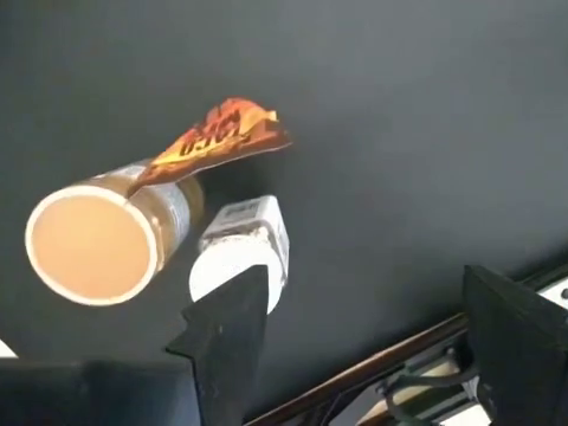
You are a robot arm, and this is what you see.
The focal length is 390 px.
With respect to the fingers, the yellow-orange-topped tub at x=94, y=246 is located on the left.
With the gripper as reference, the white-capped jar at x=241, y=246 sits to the left.
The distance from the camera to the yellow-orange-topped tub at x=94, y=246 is 166 mm.
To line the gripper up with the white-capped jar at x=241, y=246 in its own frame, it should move 47 mm to the left and 23 mm down.
